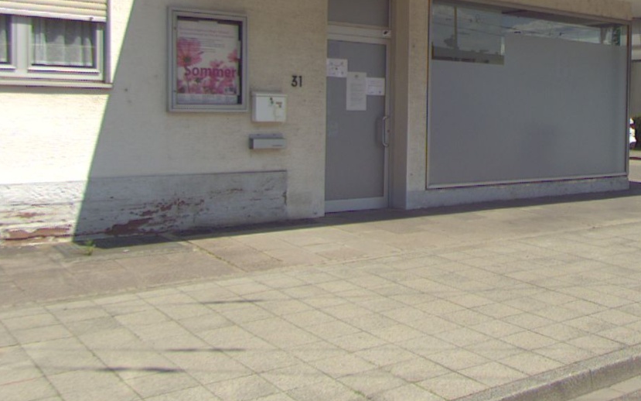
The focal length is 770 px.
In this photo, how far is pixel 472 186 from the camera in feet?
33.8

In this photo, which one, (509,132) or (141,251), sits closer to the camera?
(141,251)

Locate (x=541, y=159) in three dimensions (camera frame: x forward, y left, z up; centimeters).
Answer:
(1101, -326, 56)

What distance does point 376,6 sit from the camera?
9542mm

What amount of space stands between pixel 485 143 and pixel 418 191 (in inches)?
51.0

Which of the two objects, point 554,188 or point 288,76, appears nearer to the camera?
point 288,76

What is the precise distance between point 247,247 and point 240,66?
2.09 meters

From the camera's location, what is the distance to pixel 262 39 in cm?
853

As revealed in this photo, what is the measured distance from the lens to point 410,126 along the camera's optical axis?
9.70m

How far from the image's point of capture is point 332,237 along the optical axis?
7817 millimetres

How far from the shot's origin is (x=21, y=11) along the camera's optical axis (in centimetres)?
737

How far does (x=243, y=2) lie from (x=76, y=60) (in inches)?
69.7

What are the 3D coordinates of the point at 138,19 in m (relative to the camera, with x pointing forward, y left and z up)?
(7.84, 1.76, 1.72)

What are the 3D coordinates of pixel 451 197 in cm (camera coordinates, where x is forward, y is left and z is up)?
(1012, -175, 3)

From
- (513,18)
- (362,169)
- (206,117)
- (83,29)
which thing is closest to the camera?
(83,29)

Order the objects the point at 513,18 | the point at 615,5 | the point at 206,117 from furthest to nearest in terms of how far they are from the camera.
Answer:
the point at 513,18, the point at 615,5, the point at 206,117

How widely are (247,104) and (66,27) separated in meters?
1.89

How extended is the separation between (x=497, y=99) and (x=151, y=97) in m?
4.79

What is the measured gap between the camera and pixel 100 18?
772 centimetres

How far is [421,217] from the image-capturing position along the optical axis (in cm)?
900

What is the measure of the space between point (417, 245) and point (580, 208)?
11.0ft

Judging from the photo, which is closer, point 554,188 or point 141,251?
point 141,251

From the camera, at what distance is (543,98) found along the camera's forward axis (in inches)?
429
